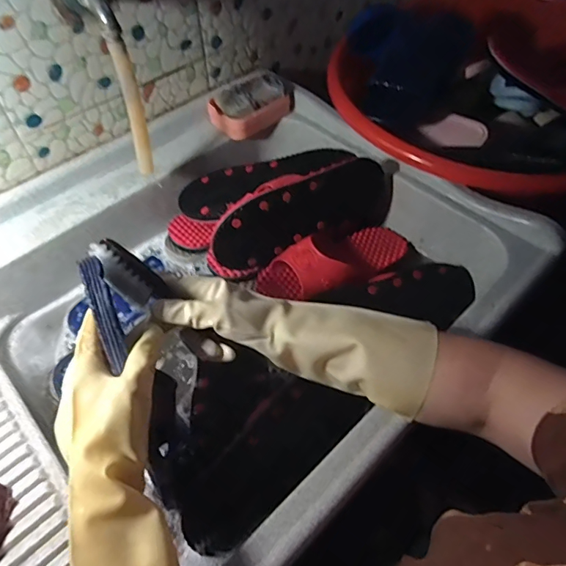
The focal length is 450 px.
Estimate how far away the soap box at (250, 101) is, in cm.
72.0
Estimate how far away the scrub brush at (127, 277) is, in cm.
44.6
